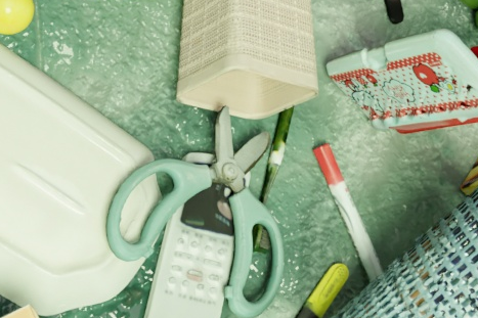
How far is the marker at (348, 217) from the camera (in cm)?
80.8
